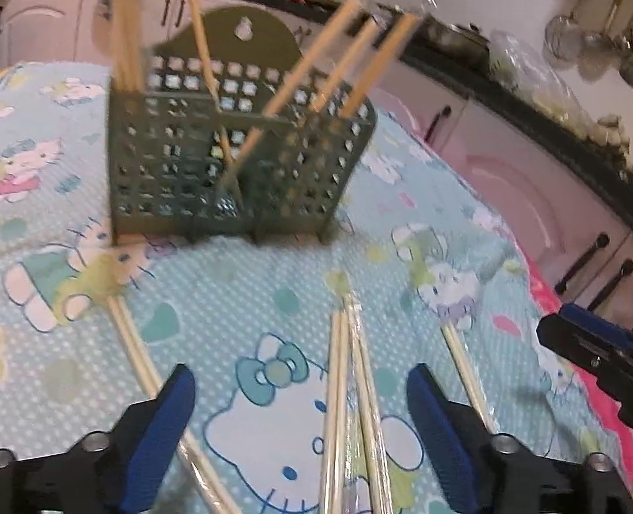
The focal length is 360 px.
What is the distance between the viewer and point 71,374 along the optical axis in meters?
0.144

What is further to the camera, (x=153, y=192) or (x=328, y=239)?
(x=328, y=239)

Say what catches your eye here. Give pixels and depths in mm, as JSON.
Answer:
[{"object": "green slotted holder", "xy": [235, 161], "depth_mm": 233}, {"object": "wrapped chopsticks", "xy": [338, 436], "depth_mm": 173}]

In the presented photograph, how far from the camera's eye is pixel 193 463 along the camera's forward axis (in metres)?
0.137

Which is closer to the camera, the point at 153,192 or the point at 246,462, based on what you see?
the point at 246,462

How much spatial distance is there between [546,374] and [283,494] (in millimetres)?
256

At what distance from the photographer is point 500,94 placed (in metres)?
0.523

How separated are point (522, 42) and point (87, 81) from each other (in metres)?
0.759

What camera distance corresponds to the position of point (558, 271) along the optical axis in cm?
48.5

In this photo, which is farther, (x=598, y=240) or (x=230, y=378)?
(x=598, y=240)

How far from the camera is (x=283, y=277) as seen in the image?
25.0 cm

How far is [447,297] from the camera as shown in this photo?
0.301 meters

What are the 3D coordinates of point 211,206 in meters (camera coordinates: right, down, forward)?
(-0.072, -0.036, 0.243)

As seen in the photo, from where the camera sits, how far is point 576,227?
1.483 feet

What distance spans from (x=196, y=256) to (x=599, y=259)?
1.761 ft

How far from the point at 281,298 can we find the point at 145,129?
0.449ft

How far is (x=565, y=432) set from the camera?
222 millimetres

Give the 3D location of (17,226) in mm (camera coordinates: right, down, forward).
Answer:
(-214, -27, 194)
